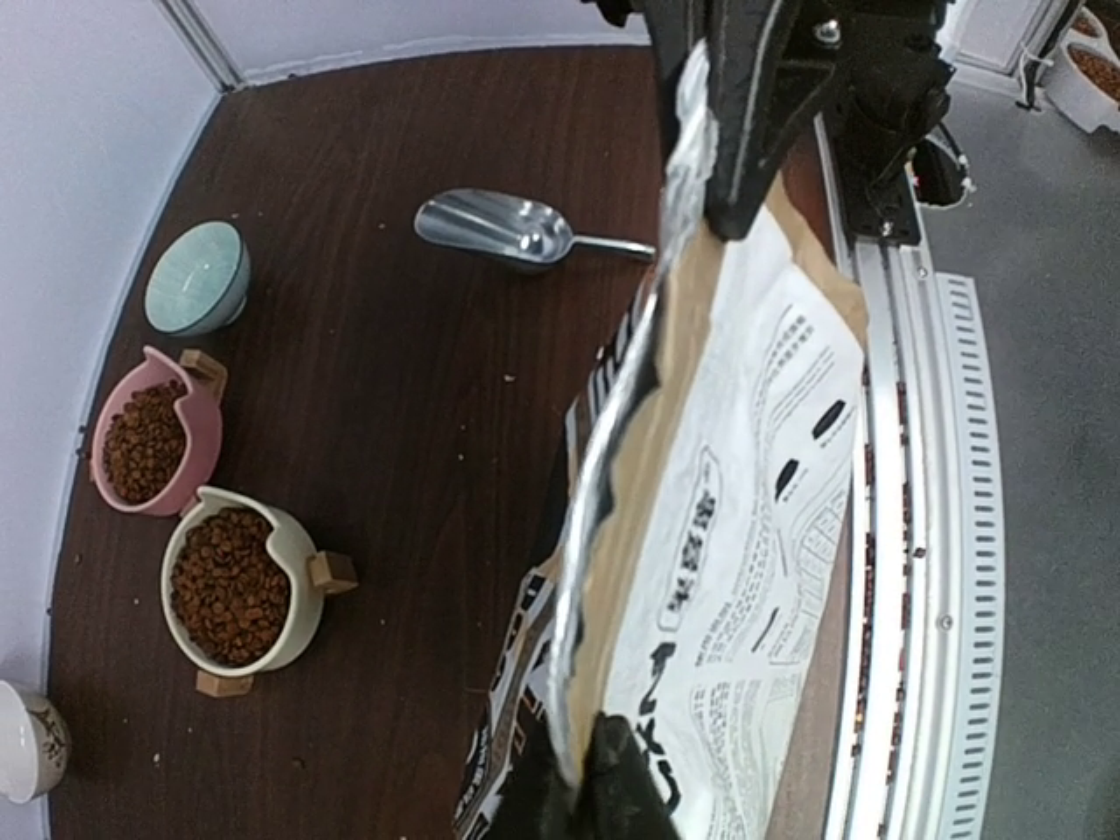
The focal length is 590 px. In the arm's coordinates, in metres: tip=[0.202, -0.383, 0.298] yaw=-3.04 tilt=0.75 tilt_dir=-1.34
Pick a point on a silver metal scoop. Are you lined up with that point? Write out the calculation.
Silver metal scoop: pixel (494, 228)
Spot straight below the gripper: (581, 744)
Offset right in the picture: about -0.090 m
Offset up in the picture: about 0.291 m
Picture right, in the arm's axes = (cos(yaw), sin(yaw)) = (cos(-3.04), sin(-3.04)) = (-0.995, -0.101)
Picture up, in the arm's axes = (-sin(yaw), cos(yaw)) = (0.101, -0.995)
Move = offset right * picture right + offset up * picture up = -0.090 * (-0.995, -0.101) + 0.291 * (0.101, -0.995) = (0.119, -0.280) m
New position = tip + move = (0.202, -0.383) + (0.119, -0.280) = (0.321, -0.663) m
Length of the move = sqrt(0.119^2 + (-0.280)^2) = 0.304 m
Lined up (within 0.02 m)? 0.304 >= 0.02, so no
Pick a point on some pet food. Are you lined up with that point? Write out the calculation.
Pet food: pixel (226, 585)
Spot straight below the gripper: (581, 744)
Offset right in the picture: about -0.261 m
Offset up in the picture: about 0.032 m
Picture right, in the arm's axes = (cos(yaw), sin(yaw)) = (cos(-3.04), sin(-3.04)) = (-0.995, -0.101)
Picture up, in the arm's axes = (-sin(yaw), cos(yaw)) = (0.101, -0.995)
Move = offset right * picture right + offset up * picture up = -0.261 * (-0.995, -0.101) + 0.032 * (0.101, -0.995) = (0.263, -0.005) m
New position = tip + move = (0.202, -0.383) + (0.263, -0.005) = (0.465, -0.388) m
Length of the move = sqrt(0.263^2 + (-0.005)^2) = 0.263 m
Lined up (within 0.02 m)? 0.263 >= 0.02, so no
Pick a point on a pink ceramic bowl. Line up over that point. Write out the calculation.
Pink ceramic bowl: pixel (205, 436)
Spot straight below the gripper: (581, 744)
Offset right in the picture: about -0.321 m
Offset up in the picture: about 0.144 m
Picture right, in the arm's axes = (cos(yaw), sin(yaw)) = (cos(-3.04), sin(-3.04)) = (-0.995, -0.101)
Picture up, in the arm's axes = (-sin(yaw), cos(yaw)) = (0.101, -0.995)
Move = offset right * picture right + offset up * picture up = -0.321 * (-0.995, -0.101) + 0.144 * (0.101, -0.995) = (0.334, -0.111) m
New position = tip + move = (0.202, -0.383) + (0.334, -0.111) = (0.536, -0.494) m
Length of the move = sqrt(0.334^2 + (-0.111)^2) = 0.352 m
Lined up to begin with (within 0.02 m)? 0.352 >= 0.02, so no
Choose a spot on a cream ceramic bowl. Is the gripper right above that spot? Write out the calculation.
Cream ceramic bowl: pixel (305, 592)
Spot straight below the gripper: (581, 744)
Offset right in the picture: about -0.208 m
Offset up in the picture: about 0.033 m
Picture right, in the arm's axes = (cos(yaw), sin(yaw)) = (cos(-3.04), sin(-3.04)) = (-0.995, -0.101)
Picture up, in the arm's axes = (-sin(yaw), cos(yaw)) = (0.101, -0.995)
Move = offset right * picture right + offset up * picture up = -0.208 * (-0.995, -0.101) + 0.033 * (0.101, -0.995) = (0.210, -0.012) m
New position = tip + move = (0.202, -0.383) + (0.210, -0.012) = (0.412, -0.395) m
Length of the move = sqrt(0.210^2 + (-0.012)^2) = 0.210 m
Lined up (within 0.02 m)? 0.210 >= 0.02, so no
